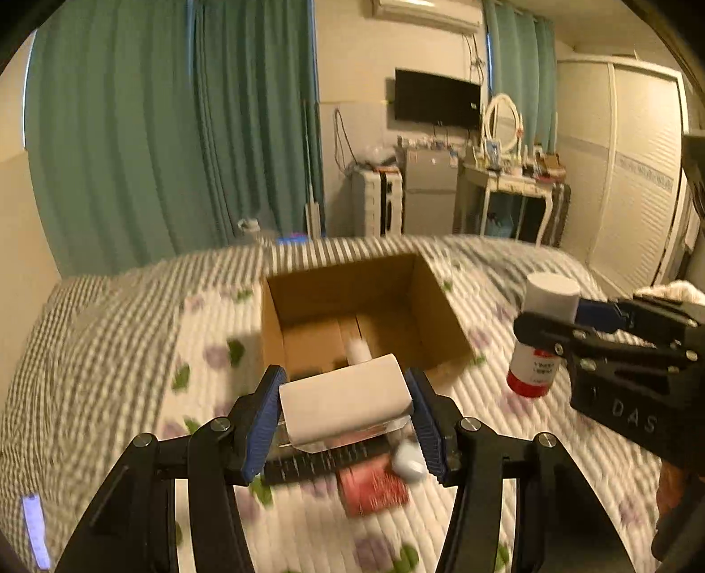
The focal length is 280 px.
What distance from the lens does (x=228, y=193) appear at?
201.6 centimetres

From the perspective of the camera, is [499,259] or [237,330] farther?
[499,259]

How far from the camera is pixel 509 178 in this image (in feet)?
5.633

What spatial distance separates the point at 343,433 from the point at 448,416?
0.040m

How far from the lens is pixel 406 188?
70.12 inches

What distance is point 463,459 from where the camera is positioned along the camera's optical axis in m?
0.064

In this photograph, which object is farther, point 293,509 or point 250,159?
point 250,159

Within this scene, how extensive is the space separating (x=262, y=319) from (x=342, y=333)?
15.4cm

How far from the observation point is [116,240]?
87.8 cm

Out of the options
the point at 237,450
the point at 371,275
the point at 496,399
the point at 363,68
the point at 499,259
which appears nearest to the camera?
the point at 237,450

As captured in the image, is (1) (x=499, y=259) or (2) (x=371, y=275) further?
(1) (x=499, y=259)

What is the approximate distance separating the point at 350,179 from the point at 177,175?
1.292 m

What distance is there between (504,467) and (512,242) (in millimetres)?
683

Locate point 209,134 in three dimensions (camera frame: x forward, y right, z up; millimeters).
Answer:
(1699, -1091, 1205)

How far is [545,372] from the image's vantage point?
0.133 meters

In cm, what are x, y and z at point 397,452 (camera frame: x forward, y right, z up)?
(26.8, 5.2, -18.7)

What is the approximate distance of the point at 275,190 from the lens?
2.079m

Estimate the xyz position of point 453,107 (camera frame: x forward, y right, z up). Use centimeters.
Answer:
(176.3, 81.2, 143.8)

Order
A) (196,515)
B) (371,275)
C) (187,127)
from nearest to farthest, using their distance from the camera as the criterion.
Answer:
(196,515)
(371,275)
(187,127)

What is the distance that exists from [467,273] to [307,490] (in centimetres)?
45.9

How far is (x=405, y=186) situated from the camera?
1.774 meters

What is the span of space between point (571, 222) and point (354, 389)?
8.992 feet

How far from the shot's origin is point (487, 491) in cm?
4.7
